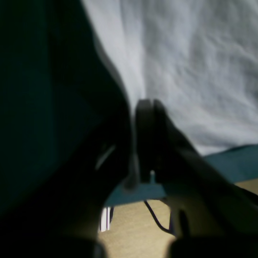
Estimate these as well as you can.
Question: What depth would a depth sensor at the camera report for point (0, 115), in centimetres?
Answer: about 10 cm

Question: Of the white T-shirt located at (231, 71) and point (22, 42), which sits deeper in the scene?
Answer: the white T-shirt located at (231, 71)

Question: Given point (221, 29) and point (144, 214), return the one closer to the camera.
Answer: point (221, 29)

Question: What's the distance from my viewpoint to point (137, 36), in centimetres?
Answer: about 12 cm

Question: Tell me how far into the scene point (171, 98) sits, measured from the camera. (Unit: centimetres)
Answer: about 14 cm

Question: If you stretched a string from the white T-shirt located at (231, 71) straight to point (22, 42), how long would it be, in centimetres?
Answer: about 15 cm

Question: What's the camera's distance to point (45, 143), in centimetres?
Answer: about 11 cm

